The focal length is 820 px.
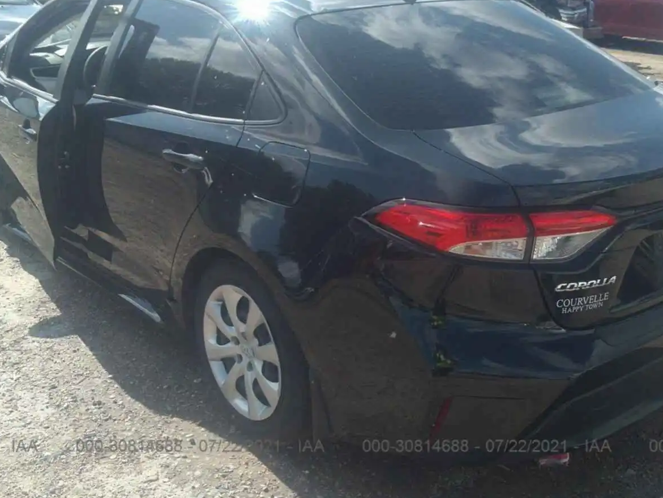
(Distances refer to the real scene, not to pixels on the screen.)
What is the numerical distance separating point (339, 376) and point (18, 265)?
9.76 ft

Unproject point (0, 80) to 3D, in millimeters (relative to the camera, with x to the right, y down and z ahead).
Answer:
(-1815, -927, 4520)

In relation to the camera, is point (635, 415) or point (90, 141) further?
point (90, 141)

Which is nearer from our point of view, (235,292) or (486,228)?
(486,228)

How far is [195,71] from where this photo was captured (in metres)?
3.15

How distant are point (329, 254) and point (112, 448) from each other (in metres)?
1.33

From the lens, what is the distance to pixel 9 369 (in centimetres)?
375

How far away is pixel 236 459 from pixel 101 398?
2.51 feet

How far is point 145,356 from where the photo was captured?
3.83 meters

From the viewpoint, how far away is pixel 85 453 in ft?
10.4

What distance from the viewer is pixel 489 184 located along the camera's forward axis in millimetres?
2252

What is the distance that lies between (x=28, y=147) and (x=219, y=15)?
4.91 feet

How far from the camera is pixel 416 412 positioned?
243 centimetres

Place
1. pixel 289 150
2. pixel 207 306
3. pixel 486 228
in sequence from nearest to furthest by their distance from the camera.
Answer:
pixel 486 228 → pixel 289 150 → pixel 207 306

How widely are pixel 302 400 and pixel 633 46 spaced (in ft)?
43.3

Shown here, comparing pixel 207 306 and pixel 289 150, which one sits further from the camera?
pixel 207 306

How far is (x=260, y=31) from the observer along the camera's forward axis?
293cm

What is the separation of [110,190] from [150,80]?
0.54 meters

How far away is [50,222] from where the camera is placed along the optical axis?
3975mm

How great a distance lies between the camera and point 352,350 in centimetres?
251

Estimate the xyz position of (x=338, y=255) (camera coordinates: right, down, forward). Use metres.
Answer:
(0.02, 0.02, 2.47)

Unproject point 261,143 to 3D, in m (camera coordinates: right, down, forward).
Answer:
(-0.23, -0.36, 2.75)

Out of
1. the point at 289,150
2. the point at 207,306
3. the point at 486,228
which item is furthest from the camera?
the point at 207,306
